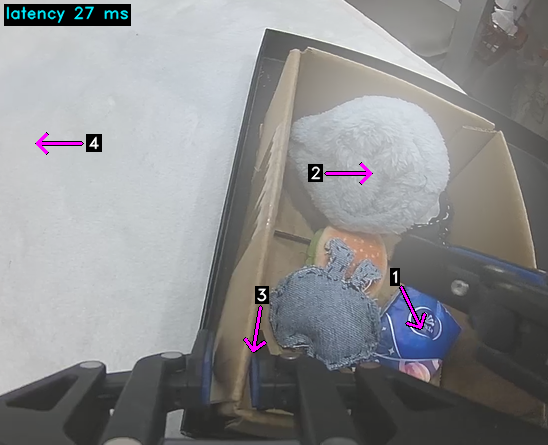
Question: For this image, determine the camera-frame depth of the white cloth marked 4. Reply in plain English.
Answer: 0.237 m, roughly.

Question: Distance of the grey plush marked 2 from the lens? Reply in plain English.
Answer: Somewhere near 0.189 m.

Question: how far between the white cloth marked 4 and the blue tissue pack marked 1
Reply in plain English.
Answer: About 0.293 m apart.

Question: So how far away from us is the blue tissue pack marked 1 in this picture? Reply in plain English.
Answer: 0.194 m or so.

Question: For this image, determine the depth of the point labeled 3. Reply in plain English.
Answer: Somewhere near 0.113 m.

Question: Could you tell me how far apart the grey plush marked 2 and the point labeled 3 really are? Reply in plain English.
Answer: The distance is about 0.116 m.

